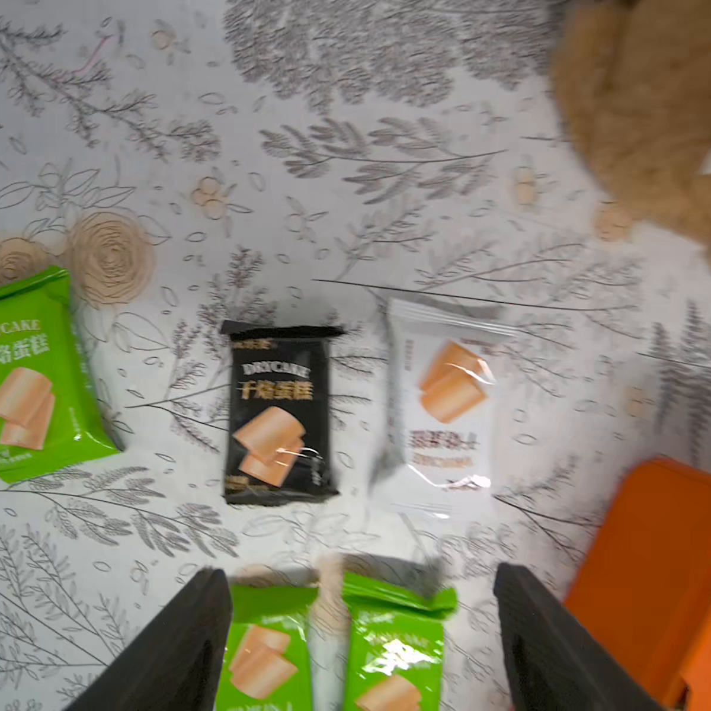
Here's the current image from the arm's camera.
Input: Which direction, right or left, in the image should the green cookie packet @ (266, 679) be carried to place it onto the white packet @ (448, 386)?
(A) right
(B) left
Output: A
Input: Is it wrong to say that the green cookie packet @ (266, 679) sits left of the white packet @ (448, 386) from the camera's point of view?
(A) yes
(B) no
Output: B
